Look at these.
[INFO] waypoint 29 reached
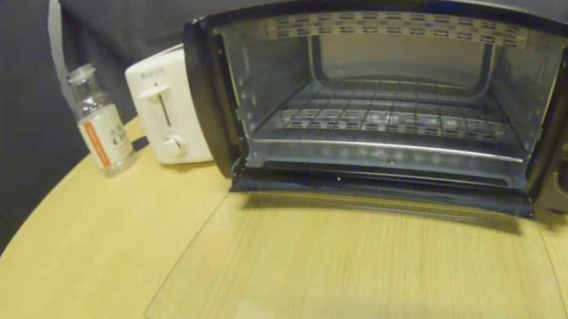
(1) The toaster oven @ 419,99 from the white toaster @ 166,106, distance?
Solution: 29.6cm
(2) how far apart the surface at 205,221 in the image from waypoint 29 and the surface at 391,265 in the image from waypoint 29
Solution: 17.7cm
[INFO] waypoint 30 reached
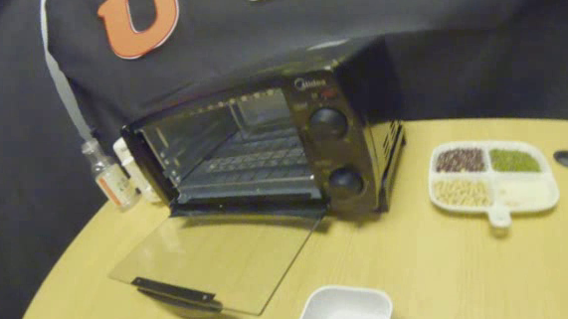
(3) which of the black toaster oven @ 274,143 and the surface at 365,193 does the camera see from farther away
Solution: The black toaster oven @ 274,143
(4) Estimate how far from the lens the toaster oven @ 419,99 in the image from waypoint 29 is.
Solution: 36.7cm
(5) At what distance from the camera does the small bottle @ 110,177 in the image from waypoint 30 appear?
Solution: 61.6cm
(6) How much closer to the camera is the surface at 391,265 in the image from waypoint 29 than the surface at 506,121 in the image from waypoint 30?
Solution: 23.9cm
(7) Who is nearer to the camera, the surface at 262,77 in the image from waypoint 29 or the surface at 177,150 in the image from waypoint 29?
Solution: The surface at 262,77 in the image from waypoint 29
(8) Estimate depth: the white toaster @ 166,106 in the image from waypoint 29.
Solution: 33.8cm
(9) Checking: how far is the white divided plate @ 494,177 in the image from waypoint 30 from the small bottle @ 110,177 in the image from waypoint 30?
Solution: 69.1cm
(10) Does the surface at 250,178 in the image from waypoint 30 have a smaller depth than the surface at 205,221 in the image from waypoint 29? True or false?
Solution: False
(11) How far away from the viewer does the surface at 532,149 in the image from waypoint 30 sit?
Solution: 34.0cm
